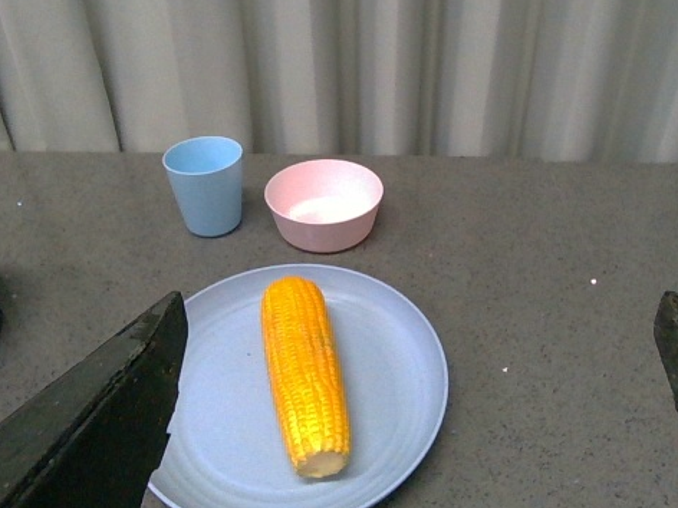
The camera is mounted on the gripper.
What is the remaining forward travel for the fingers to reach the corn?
Roughly 19.3 centimeters ahead of the tips.

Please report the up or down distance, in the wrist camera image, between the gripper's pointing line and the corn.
Around 23.0 centimeters down, I think.

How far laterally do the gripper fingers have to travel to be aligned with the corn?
4.9 centimeters to the left, more or less.

